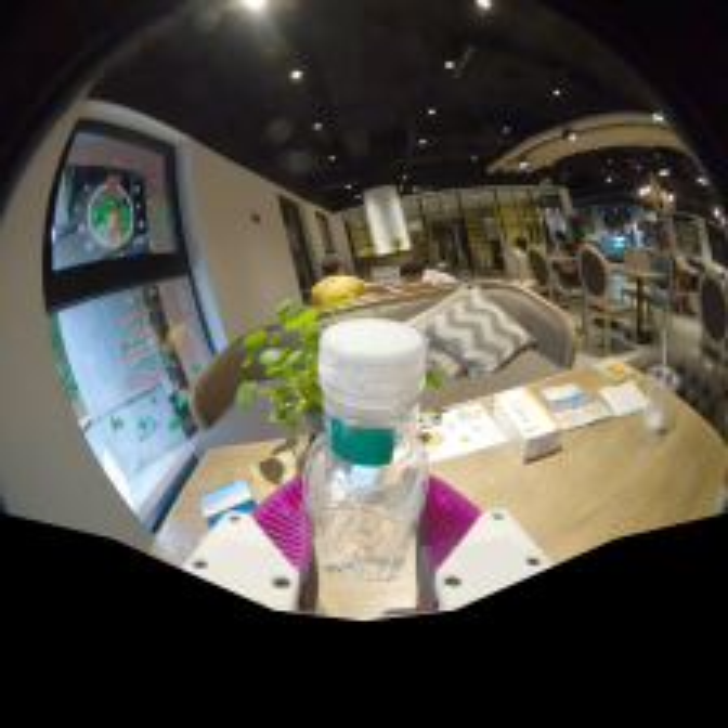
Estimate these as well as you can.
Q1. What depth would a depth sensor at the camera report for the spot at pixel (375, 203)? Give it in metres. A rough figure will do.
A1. 4.6

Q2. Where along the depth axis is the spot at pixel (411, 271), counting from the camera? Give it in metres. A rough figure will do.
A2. 2.8

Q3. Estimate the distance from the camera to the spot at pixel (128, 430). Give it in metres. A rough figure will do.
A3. 0.9

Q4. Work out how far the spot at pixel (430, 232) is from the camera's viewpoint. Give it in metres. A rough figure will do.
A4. 5.4

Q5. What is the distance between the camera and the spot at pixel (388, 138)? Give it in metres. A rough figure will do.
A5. 3.2

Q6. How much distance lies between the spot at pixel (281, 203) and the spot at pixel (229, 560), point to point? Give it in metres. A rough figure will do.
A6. 4.1

